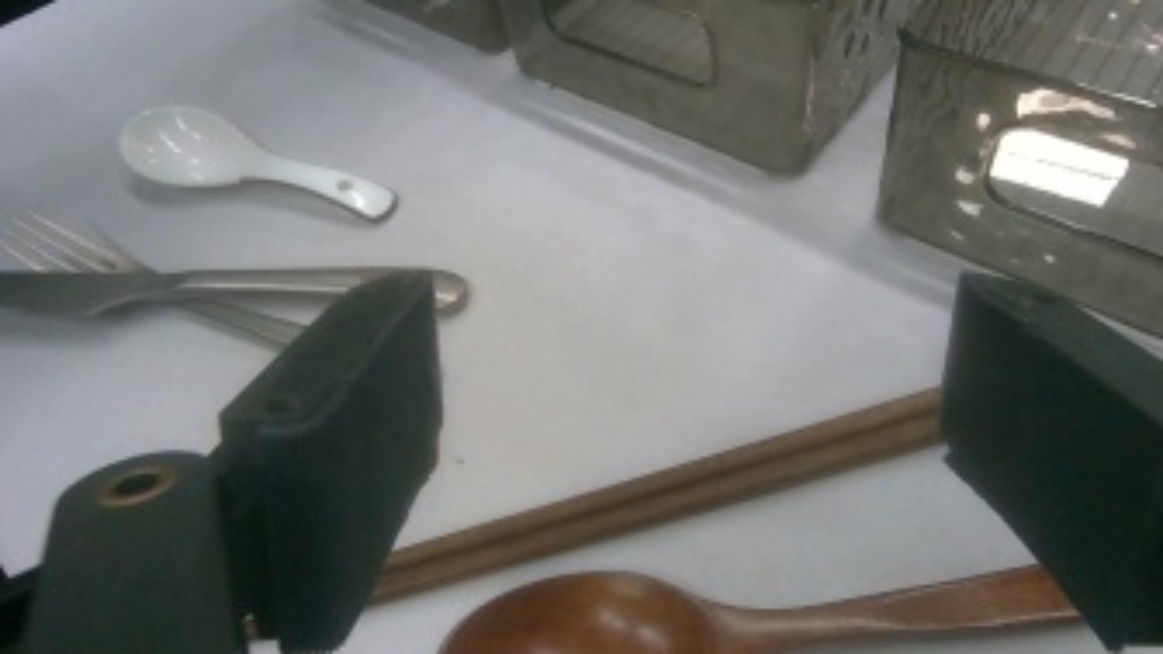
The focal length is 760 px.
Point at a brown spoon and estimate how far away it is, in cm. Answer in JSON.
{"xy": [603, 624], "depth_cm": 17.7}
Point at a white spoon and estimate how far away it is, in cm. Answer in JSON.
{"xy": [181, 147], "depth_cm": 32.8}
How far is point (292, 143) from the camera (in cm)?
34.4
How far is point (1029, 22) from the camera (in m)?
0.329
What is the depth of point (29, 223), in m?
0.327
